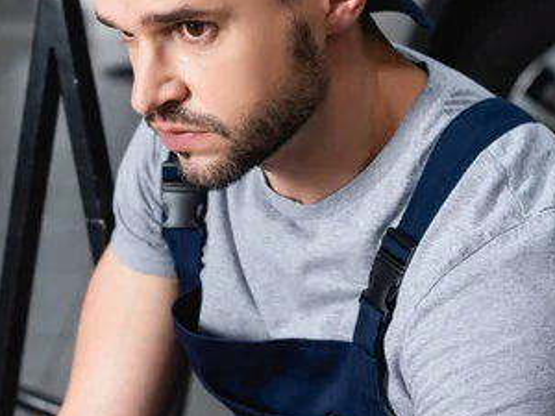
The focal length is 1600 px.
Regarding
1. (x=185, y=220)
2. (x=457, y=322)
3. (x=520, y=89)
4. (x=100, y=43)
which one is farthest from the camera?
(x=100, y=43)

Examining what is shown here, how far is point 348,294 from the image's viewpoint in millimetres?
1651

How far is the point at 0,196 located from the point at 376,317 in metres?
3.71

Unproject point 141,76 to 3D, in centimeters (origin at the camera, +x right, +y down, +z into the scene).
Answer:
(-13, -13, 155)

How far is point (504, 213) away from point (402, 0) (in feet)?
0.94

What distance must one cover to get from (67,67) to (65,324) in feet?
7.61

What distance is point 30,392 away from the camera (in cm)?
233

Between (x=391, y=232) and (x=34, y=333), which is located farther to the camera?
(x=34, y=333)

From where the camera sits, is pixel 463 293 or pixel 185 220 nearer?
pixel 463 293

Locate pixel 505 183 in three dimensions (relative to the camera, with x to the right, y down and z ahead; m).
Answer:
(0.21, -0.02, 1.51)

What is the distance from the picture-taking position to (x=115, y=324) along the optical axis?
1878 millimetres

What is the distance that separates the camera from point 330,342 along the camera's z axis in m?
1.66

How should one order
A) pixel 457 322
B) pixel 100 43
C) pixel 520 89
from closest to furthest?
pixel 457 322 < pixel 520 89 < pixel 100 43

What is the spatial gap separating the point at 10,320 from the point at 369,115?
2.14 ft

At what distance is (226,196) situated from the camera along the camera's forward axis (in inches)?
69.5

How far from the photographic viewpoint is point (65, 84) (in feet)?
6.36

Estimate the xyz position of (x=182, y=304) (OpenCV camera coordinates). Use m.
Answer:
(-0.11, 0.11, 1.78)

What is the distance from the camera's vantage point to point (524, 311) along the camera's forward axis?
1444 mm

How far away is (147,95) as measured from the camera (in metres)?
1.55

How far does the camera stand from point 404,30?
3.79 m

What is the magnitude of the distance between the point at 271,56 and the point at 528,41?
2620mm

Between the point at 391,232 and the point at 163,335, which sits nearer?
the point at 391,232

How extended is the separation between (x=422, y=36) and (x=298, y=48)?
235cm
